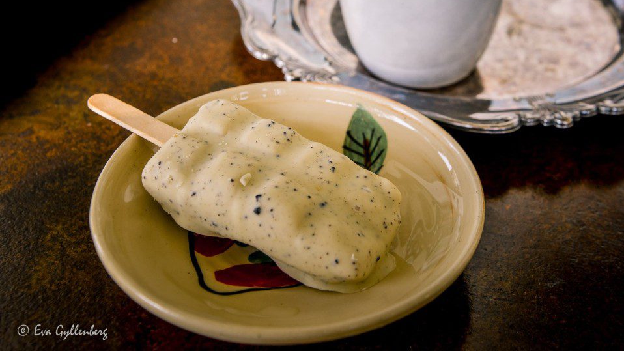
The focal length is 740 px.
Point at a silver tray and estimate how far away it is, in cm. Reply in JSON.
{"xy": [535, 47], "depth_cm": 40.5}
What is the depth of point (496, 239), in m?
0.305
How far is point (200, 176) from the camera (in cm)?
26.9
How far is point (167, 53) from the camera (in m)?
0.394
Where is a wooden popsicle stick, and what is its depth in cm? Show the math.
Position in the image: (131, 118)
Endpoints: (89, 98), (170, 137)
Size in the image = sqrt((170 - 89)^2 + (137 - 98)^2) = 90 px
Real size: about 3.7 cm
Depth = focal length * real size / size in the image = 740 * 3.7 / 90 = 30.4 cm
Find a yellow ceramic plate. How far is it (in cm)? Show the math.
Position in the image: (292, 308)
Endpoints: (99, 254), (482, 195)
Size in the image = sqrt((482 - 99)^2 + (254 - 195)^2) = 388 px
Real size: about 14.1 cm
Depth = focal length * real size / size in the image = 740 * 14.1 / 388 = 26.9 cm
